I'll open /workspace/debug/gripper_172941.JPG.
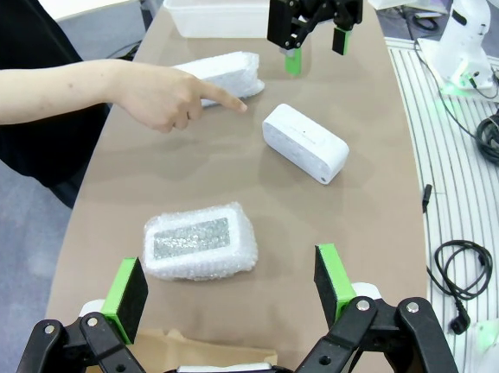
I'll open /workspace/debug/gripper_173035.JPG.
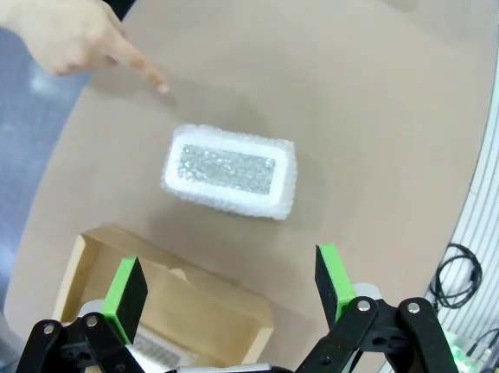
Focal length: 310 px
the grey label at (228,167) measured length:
11 centimetres
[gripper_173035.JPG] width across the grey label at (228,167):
4 centimetres
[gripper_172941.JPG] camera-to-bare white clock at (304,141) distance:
45 centimetres
